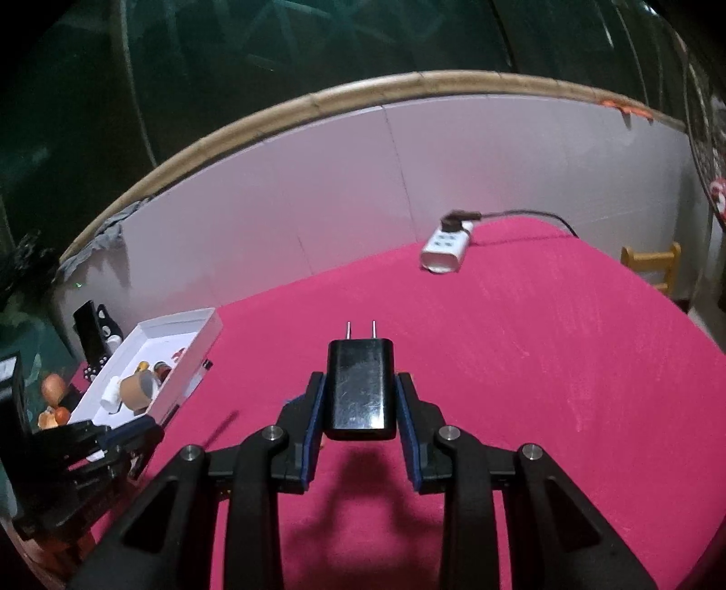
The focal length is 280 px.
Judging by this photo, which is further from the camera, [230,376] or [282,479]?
[230,376]

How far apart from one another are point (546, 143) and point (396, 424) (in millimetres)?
595

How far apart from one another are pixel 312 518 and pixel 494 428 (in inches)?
6.01

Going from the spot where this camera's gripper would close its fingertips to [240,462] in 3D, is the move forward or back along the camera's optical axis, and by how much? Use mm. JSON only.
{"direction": "back", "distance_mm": 68}

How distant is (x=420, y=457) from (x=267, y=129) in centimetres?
49.8

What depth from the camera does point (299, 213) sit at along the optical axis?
0.43 meters

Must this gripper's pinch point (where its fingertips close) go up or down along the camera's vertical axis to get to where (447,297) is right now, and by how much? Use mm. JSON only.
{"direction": "up", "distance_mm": 48}

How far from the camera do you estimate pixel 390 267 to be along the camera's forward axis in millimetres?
430

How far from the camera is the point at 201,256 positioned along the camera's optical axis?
17.51 inches

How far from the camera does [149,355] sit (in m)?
0.42

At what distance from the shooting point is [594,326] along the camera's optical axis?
0.21m

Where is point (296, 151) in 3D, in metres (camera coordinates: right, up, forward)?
(-0.099, 0.243, 0.380)

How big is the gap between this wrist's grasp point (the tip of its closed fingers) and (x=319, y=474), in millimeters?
119

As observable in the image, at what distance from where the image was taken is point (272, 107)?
1.207 feet

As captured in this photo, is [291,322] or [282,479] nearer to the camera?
[282,479]

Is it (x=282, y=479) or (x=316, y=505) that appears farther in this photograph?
(x=316, y=505)

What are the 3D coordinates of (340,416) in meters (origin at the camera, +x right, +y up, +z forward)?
(-0.007, -0.041, 0.098)

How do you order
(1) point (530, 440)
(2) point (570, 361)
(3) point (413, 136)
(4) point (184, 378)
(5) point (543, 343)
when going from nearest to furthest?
(1) point (530, 440) < (2) point (570, 361) < (5) point (543, 343) < (4) point (184, 378) < (3) point (413, 136)

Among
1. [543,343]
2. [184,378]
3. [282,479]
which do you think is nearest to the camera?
[282,479]

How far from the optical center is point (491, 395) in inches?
8.04

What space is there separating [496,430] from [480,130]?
0.46m

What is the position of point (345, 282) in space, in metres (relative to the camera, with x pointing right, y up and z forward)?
(-0.022, 0.038, 0.431)

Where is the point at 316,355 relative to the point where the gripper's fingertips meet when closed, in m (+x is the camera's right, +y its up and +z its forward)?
(-0.050, -0.018, 0.183)

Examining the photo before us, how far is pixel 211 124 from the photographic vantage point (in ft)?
1.52

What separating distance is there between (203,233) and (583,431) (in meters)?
0.57

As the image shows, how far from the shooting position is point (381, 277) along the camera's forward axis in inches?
16.17

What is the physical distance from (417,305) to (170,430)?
13.69 inches
